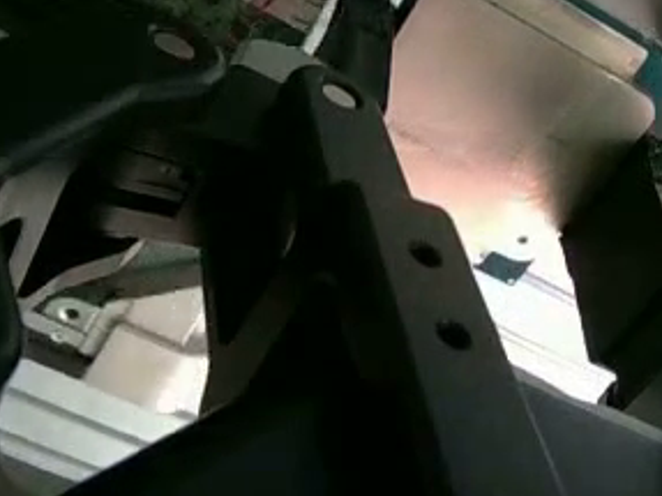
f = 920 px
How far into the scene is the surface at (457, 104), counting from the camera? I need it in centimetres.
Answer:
14
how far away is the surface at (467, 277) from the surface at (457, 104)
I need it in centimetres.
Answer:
6
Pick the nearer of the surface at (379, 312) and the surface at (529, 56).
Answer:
surface at (379, 312)
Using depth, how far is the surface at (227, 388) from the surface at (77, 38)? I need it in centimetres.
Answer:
4
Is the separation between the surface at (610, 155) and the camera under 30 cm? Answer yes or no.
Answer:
yes
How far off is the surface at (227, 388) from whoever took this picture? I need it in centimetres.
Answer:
10
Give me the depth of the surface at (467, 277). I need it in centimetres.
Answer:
9
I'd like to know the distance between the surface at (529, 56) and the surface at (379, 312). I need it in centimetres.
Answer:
7
